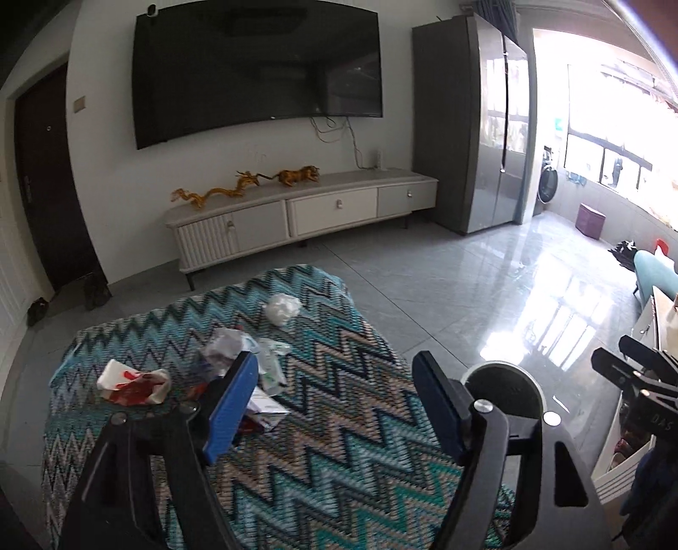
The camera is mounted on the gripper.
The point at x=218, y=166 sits 125.9 cm from the camera.
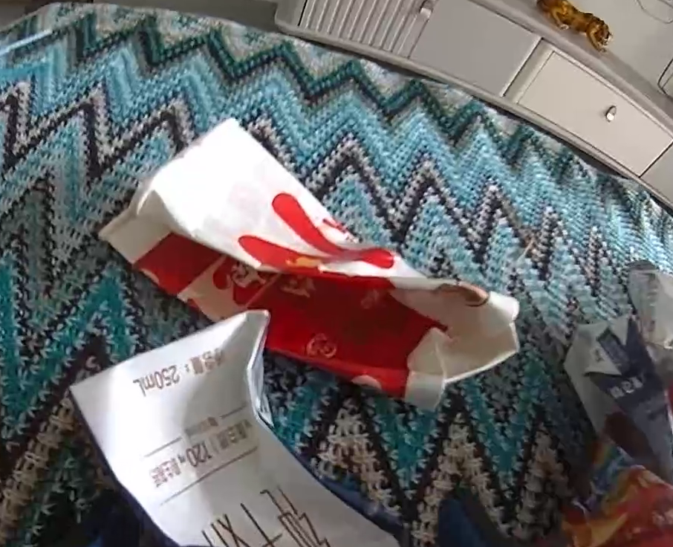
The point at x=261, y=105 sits 22.4 cm from the camera.
